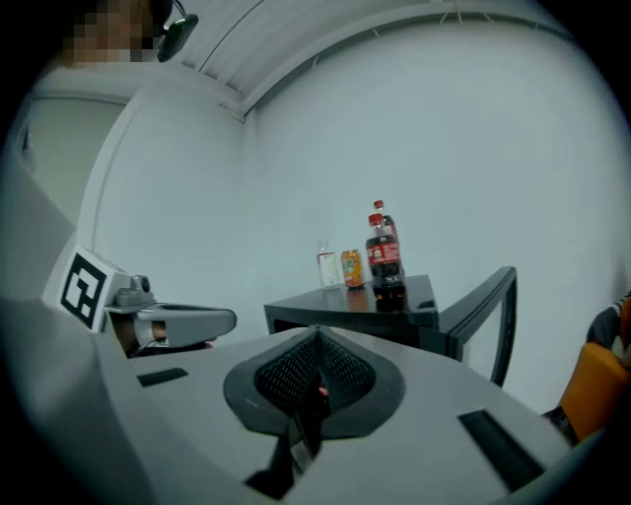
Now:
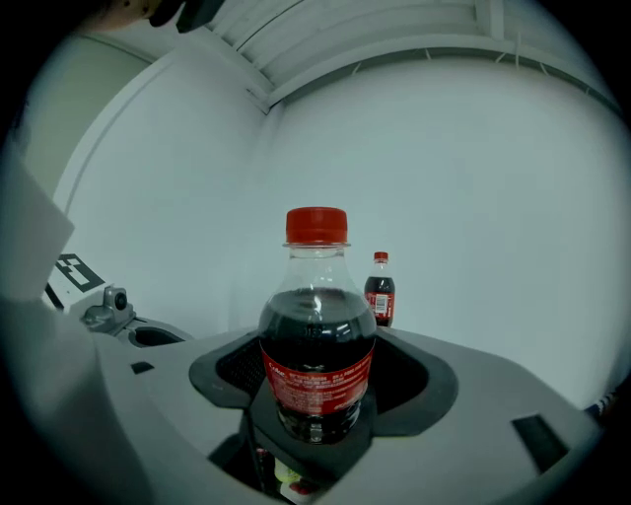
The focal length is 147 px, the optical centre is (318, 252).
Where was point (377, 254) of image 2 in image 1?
[375, 203]
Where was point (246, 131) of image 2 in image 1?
[232, 142]
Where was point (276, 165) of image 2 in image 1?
[270, 164]
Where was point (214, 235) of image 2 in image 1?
[234, 238]
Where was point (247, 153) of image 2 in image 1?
[240, 161]
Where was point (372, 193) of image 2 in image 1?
[359, 165]
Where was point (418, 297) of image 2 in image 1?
[417, 233]
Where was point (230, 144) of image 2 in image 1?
[222, 157]
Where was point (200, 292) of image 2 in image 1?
[236, 289]
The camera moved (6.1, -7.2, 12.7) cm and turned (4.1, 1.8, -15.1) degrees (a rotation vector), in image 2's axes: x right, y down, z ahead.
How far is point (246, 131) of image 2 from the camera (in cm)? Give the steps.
Same point in image 1: (232, 142)
Lens distortion: too large to triangulate
Depth by eye ≈ 88.7 cm
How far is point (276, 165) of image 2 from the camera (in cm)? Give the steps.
Same point in image 1: (270, 164)
Lens distortion: too large to triangulate
Depth by eye ≈ 83.2 cm
